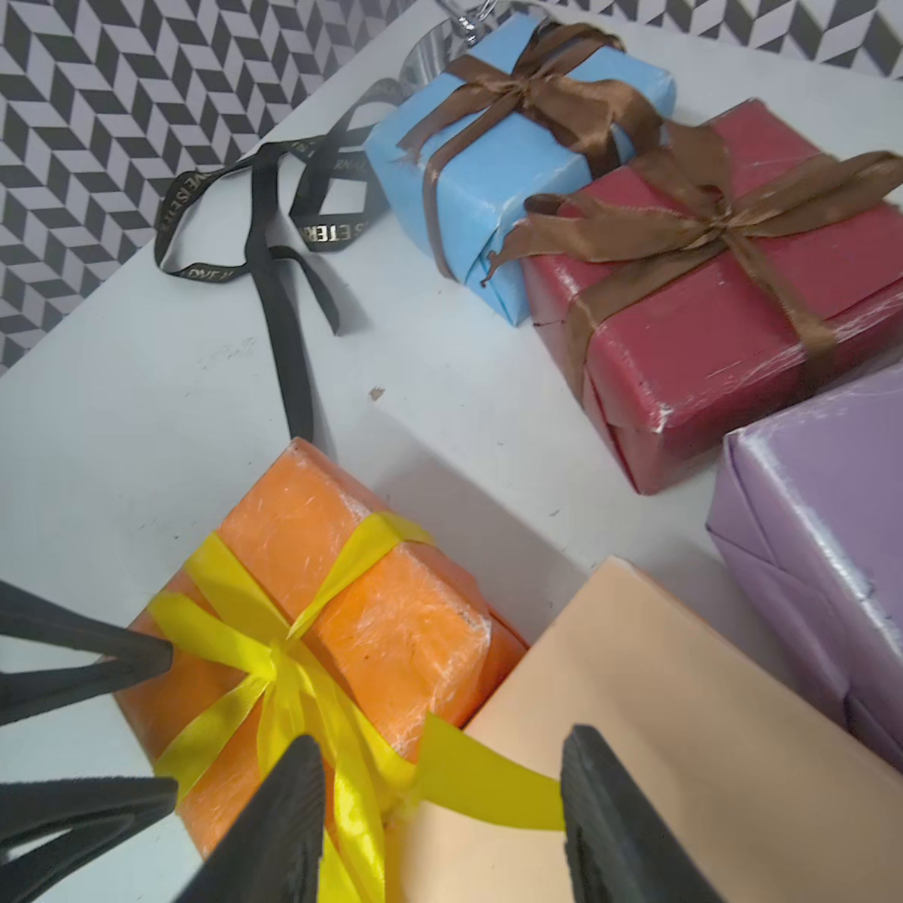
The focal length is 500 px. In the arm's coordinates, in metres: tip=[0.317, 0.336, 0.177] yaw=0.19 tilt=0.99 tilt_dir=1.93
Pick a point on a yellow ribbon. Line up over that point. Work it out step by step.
Yellow ribbon: pixel (466, 779)
Where the gripper would land: (483, 764)
Error right in the image ≈ -0.006 m
Error up in the image ≈ -0.005 m
Image right, in the arm's axes = (cos(yaw), sin(yaw)) = (cos(0.19), sin(0.19)) = (0.982, 0.189)
Image up, in the arm's axes = (-sin(yaw), cos(yaw)) = (-0.189, 0.982)
Move = error right × image right + error up × image up = -0.006 × (0.982, 0.189) + (-0.005) × (-0.189, 0.982) = (-0.005, -0.006) m
New position = tip + move = (0.317, 0.336) + (-0.005, -0.006) = (0.312, 0.330) m
Length of the move = √((-0.005)² + (-0.006)²) = 0.008 m
Lined up to begin with (within 0.02 m)? 0.008 < 0.02, so yes
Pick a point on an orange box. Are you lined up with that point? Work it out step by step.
Orange box: pixel (416, 647)
Where the gripper would land: (483, 764)
Error right in the image ≈ -0.023 m
Error up in the image ≈ 0.036 m
Image right, in the arm's axes = (cos(yaw), sin(yaw)) = (cos(0.19), sin(0.19)) = (0.982, 0.189)
Image up, in the arm's axes = (-sin(yaw), cos(yaw)) = (-0.189, 0.982)
Move = error right × image right + error up × image up = -0.023 × (0.982, 0.189) + 0.036 × (-0.189, 0.982) = (-0.029, 0.031) m
New position = tip + move = (0.317, 0.336) + (-0.029, 0.031) = (0.288, 0.367) m
Length of the move = √((-0.029)² + 0.031²) = 0.042 m
Lined up (within 0.02 m)? 0.042 ≥ 0.02, so no
